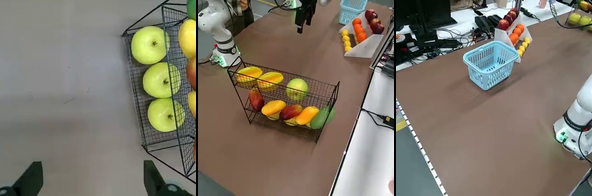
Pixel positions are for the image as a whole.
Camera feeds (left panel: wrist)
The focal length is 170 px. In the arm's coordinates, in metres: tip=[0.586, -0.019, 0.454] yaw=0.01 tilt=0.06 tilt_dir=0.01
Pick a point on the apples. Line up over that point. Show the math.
Apples: pixel (161, 80)
Where the gripper would land: (94, 102)
Offset right in the picture ≈ 0.199 m
Offset up in the picture ≈ 0.074 m
Picture right, in the arm's axes = (cos(yaw), sin(yaw)) = (cos(0.01), sin(0.01)) = (1.000, 0.010)
Picture up, in the arm's axes = (-sin(yaw), cos(yaw)) = (-0.010, 1.000)
Move = offset right · picture right + offset up · picture up = 0.199 · (1.000, 0.010) + 0.074 · (-0.010, 1.000) = (0.198, 0.076) m
Goal = tip + move = (0.586, -0.019) + (0.198, 0.076) = (0.784, 0.057) m
Length of the move = √(0.198² + 0.076²) = 0.212 m
Lined up before the move (within 0.02 m)? 0.212 ≥ 0.02, so no
